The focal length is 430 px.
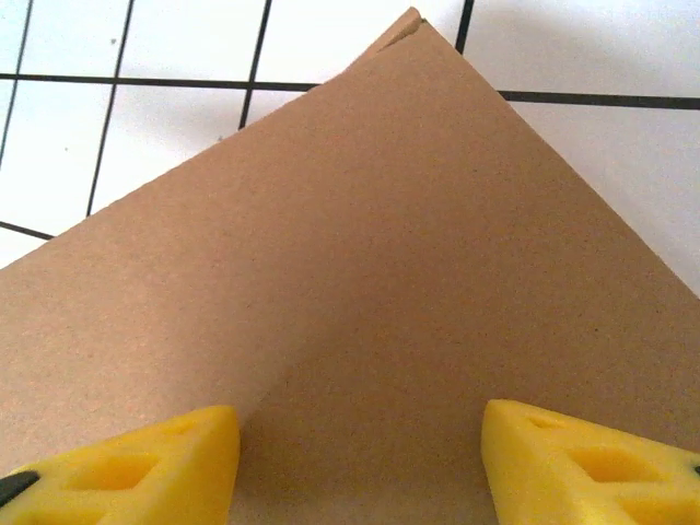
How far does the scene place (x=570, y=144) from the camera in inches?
6.07

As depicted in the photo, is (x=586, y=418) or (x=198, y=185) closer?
(x=586, y=418)

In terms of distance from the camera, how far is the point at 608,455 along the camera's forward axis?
0.069 meters

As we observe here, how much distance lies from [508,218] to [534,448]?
55mm

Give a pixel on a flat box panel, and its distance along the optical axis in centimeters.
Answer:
[383,219], 10.6 centimeters

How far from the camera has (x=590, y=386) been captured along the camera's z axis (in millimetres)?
92

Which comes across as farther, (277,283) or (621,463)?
(277,283)

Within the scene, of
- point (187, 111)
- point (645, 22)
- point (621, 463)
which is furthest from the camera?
point (187, 111)

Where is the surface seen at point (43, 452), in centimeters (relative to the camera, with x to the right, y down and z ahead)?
(-6.8, 4.1, 9.5)

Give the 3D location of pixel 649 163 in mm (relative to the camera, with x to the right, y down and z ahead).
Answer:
(101, -35, 144)

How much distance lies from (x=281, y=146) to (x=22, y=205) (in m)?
0.258

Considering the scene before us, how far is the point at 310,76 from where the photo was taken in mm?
199

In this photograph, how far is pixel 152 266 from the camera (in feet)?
0.345

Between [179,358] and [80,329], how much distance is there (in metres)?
0.026

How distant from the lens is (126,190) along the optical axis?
0.243m

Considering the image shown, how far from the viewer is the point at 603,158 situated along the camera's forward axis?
0.492ft

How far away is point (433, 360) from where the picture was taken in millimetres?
96
